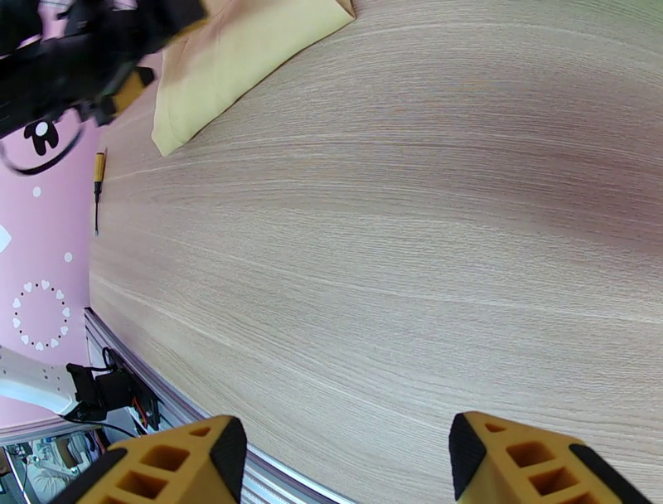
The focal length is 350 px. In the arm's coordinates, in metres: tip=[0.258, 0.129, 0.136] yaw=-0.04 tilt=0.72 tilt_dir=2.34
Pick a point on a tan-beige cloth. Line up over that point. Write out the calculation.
Tan-beige cloth: pixel (249, 37)
Going straight down, the gripper lands at: (462, 341)
Error right in the image ≈ -0.173 m
Error up in the image ≈ 0.260 m
Image right, in the arm's axes = (cos(yaw), sin(yaw)) = (cos(-0.04), sin(-0.04)) = (0.999, -0.040)
Image up, in the arm's axes = (-sin(yaw), cos(yaw)) = (0.040, 0.999)
Move = error right * image right + error up * image up = -0.173 * (0.999, -0.040) + 0.260 * (0.040, 0.999) = (-0.162, 0.267) m
New position = tip + move = (0.258, 0.129) + (-0.162, 0.267) = (0.096, 0.396) m
Distance to move = sqrt((-0.162)^2 + 0.267^2) = 0.312 m
Lined up to begin with (within 0.02 m)? 0.312 >= 0.02, so no
